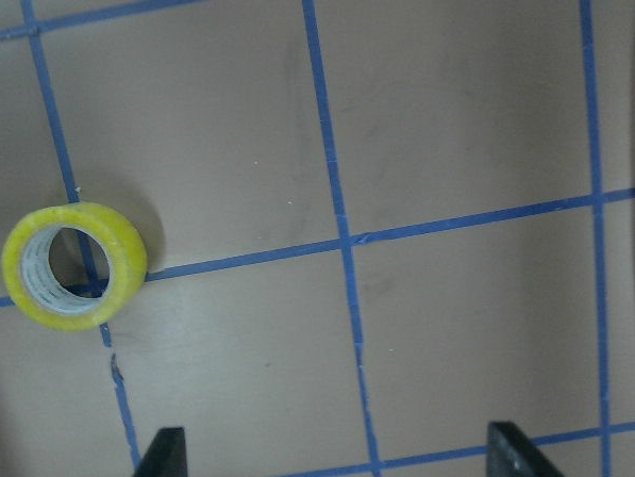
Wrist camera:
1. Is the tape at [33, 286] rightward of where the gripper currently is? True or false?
false
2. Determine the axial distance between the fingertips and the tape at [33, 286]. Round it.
11 inches
